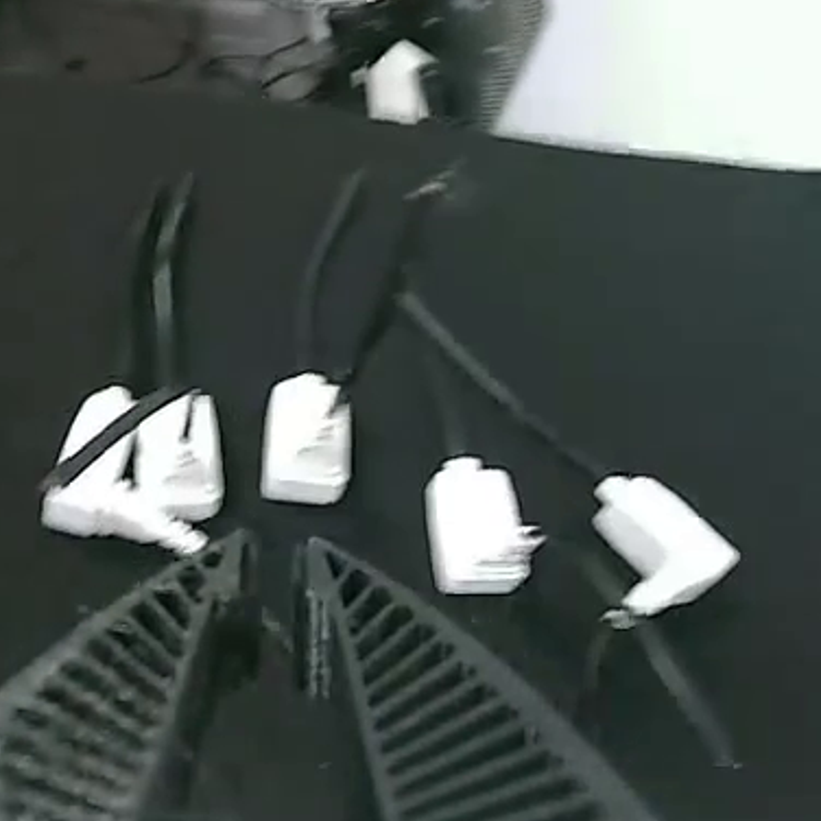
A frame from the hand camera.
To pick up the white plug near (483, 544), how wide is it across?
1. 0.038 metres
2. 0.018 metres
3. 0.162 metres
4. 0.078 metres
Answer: 1. 0.038 metres
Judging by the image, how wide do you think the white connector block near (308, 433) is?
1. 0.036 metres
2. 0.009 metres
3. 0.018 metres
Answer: 1. 0.036 metres
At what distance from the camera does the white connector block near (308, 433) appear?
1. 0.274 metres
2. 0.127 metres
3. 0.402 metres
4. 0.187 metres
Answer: 3. 0.402 metres
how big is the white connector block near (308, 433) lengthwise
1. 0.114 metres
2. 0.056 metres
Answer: 2. 0.056 metres
